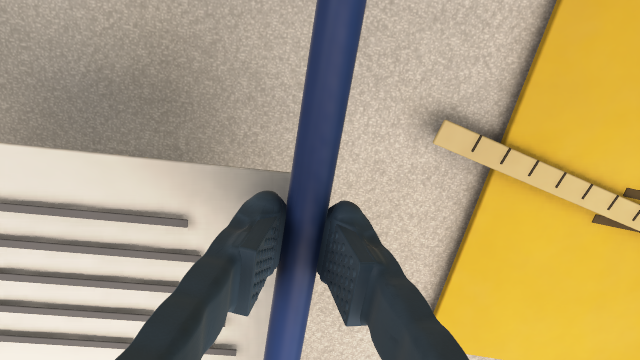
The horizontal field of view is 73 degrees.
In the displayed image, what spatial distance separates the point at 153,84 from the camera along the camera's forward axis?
321 mm

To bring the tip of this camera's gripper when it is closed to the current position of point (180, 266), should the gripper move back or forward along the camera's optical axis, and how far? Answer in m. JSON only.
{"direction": "forward", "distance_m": 0.033}

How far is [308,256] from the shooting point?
16.4cm

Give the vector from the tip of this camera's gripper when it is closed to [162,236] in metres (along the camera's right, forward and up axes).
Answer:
(-0.066, 0.026, -0.005)

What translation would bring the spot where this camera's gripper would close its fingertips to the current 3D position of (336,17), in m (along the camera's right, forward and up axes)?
(0.012, -0.041, 0.071)

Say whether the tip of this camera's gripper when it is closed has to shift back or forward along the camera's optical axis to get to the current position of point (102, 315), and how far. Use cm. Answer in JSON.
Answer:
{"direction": "forward", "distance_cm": 3.5}

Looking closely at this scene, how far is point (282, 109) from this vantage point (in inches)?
13.12

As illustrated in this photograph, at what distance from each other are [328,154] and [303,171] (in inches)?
0.42

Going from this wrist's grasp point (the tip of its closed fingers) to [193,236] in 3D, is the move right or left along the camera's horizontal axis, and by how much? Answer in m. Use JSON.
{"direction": "left", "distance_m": 0.052}

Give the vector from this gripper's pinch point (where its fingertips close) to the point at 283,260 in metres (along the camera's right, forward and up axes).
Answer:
(-0.007, -0.009, -0.010)

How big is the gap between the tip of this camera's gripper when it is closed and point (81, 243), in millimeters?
106

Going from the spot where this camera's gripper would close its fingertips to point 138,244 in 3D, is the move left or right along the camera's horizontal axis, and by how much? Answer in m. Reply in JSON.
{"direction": "left", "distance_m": 0.077}

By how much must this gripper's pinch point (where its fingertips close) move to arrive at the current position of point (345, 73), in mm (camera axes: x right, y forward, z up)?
(16, -34, 56)

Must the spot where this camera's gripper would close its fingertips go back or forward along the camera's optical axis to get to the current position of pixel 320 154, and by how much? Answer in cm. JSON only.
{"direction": "back", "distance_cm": 2.6}

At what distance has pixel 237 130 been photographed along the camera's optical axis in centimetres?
33.7

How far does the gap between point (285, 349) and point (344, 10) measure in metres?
0.131

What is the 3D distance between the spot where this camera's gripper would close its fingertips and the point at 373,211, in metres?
0.200

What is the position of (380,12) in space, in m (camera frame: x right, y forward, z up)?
(0.043, 0.312, 0.120)

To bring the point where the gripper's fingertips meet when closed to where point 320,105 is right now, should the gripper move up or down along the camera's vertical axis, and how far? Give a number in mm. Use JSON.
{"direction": "up", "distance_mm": 46}
